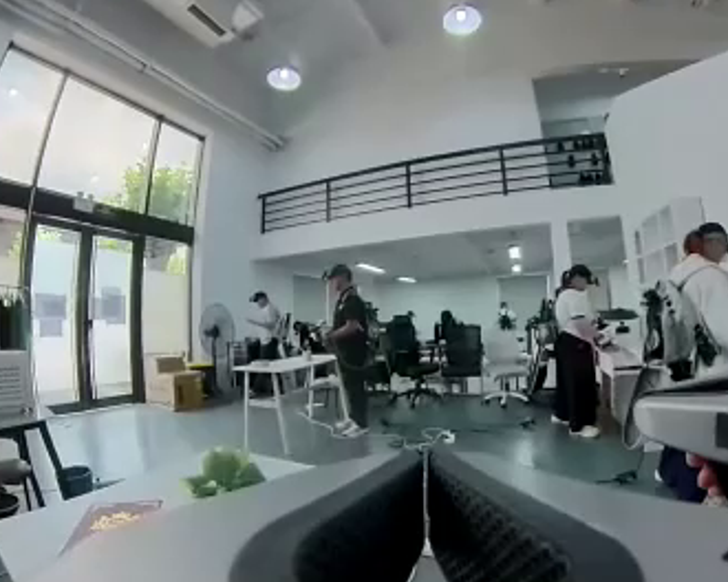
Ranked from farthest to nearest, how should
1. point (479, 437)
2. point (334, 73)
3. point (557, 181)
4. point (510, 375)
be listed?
point (334, 73)
point (557, 181)
point (510, 375)
point (479, 437)

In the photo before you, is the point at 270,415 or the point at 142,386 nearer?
the point at 270,415

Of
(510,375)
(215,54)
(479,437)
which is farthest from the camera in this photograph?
(215,54)

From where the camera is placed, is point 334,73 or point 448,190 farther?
point 334,73

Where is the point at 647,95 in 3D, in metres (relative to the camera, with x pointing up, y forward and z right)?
(2.037, 2.371, 2.820)

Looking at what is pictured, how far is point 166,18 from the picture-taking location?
3914mm

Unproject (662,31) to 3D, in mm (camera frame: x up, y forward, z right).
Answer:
(4072, 3070, 4407)

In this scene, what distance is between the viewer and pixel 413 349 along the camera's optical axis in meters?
4.43

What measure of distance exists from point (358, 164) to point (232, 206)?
2314 mm

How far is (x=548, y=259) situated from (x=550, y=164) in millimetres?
1768

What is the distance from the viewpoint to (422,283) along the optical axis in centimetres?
642.6

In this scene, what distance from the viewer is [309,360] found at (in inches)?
130.58

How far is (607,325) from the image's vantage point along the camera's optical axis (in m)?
3.26

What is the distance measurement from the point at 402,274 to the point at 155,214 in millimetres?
4451

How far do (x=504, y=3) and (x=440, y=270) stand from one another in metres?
4.83

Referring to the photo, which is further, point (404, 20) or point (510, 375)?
point (404, 20)

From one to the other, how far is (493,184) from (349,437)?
3884mm

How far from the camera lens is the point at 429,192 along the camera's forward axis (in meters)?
4.94

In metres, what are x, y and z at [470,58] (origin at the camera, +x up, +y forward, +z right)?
(3.884, 4.668, 1.650)

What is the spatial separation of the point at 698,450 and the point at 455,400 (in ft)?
14.70

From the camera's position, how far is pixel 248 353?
5.08 meters

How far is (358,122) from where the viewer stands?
219.20 inches

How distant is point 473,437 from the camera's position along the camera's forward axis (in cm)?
284.6
